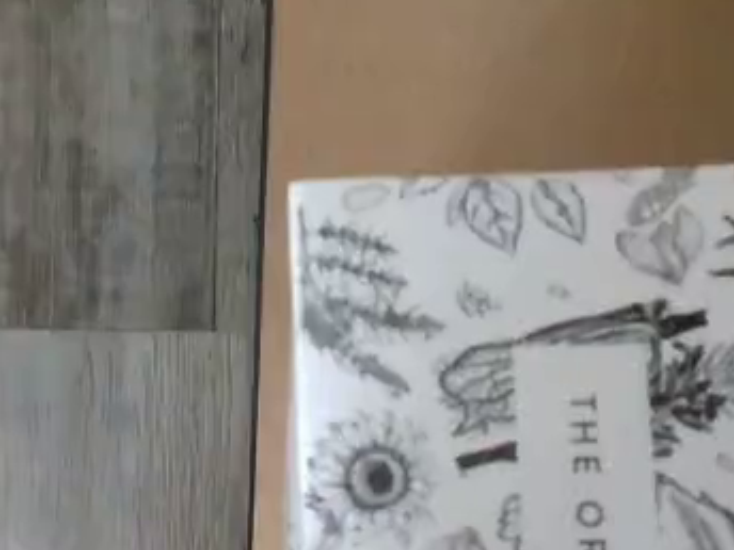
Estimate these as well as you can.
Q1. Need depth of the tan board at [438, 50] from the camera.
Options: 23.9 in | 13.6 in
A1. 13.6 in

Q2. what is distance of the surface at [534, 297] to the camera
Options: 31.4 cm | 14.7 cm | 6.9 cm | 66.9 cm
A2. 14.7 cm

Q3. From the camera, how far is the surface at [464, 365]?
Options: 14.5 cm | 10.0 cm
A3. 14.5 cm

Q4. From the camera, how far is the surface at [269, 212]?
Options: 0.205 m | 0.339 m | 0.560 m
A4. 0.339 m

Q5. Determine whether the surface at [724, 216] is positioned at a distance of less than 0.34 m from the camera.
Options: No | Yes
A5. Yes

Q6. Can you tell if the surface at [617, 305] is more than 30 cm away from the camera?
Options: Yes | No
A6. No

